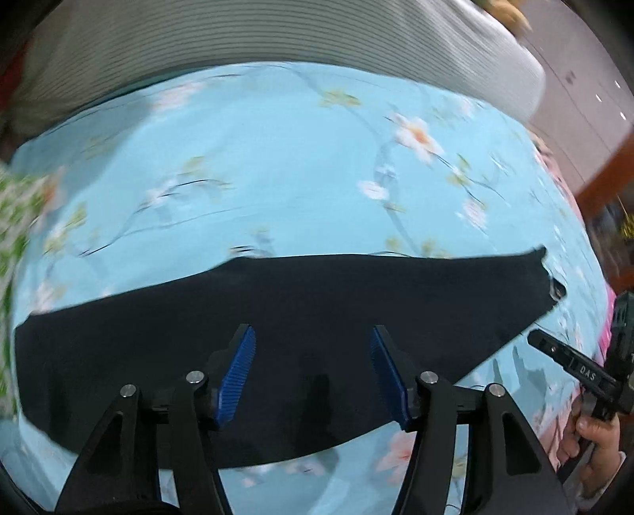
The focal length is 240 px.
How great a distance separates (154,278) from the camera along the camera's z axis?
0.196 meters

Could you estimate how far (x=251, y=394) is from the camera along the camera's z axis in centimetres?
15.5

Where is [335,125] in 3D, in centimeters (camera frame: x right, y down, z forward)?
(3.1, -19.3, 29.8)

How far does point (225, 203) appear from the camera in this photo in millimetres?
237

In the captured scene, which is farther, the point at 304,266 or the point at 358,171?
the point at 358,171

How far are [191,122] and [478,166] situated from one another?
48.8 cm

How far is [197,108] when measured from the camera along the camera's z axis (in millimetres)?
257

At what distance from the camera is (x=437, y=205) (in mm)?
290

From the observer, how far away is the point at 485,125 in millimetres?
415

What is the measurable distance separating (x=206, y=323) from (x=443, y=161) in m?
0.405

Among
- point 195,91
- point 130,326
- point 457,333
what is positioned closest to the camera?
point 130,326

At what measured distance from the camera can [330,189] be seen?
26.6 centimetres

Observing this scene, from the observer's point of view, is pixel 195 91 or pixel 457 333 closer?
pixel 457 333

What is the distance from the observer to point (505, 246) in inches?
11.37

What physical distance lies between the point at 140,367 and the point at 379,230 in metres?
0.263

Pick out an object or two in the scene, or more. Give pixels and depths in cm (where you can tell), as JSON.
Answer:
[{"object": "blue floral bedsheet", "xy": [277, 158], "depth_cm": 26.5}, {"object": "grey ribbed headboard", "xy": [237, 35]}]

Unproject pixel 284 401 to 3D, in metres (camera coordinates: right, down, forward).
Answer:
(-0.020, 0.100, 0.157)

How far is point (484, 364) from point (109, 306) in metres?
0.381
